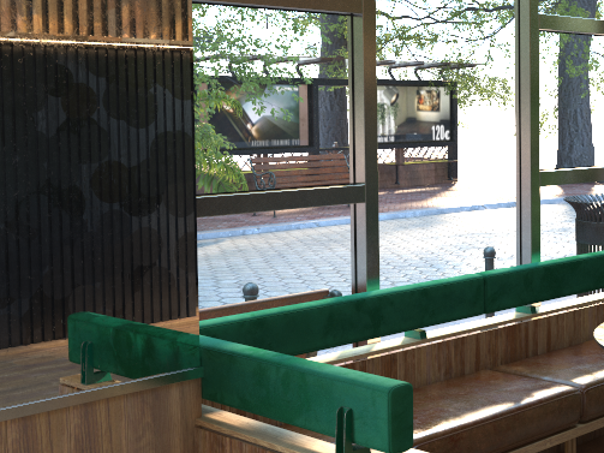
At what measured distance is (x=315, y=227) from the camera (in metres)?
3.94

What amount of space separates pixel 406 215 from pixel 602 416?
109 cm

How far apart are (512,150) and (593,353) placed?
0.94 metres

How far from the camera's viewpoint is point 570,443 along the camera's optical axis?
13.0 ft

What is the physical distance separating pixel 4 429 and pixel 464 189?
7.25ft

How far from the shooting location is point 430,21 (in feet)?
13.9

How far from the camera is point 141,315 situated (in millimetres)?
3020

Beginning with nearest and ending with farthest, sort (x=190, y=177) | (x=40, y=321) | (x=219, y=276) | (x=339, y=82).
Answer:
(x=40, y=321)
(x=190, y=177)
(x=219, y=276)
(x=339, y=82)

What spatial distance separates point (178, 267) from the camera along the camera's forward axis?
3080 mm

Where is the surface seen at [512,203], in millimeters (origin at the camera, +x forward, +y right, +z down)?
(4612, 916, -97)

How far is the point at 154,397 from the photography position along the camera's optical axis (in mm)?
3062

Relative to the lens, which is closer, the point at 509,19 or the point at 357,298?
the point at 357,298

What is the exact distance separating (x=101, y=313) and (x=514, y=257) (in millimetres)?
2228

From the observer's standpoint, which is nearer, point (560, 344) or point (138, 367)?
point (138, 367)

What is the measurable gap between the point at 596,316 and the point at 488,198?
2.57 feet

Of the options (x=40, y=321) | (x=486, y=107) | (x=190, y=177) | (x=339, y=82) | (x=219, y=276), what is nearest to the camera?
(x=40, y=321)

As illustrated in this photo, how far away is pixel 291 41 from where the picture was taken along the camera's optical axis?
150 inches

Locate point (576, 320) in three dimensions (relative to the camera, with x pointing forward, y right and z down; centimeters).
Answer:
(464, 121, 42)

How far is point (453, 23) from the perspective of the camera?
4.31m

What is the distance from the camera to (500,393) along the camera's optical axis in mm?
3844

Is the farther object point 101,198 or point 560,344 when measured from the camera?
point 560,344

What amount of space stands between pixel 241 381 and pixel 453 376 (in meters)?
1.38

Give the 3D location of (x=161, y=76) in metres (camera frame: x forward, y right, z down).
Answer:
(3.00, -0.38, -0.41)
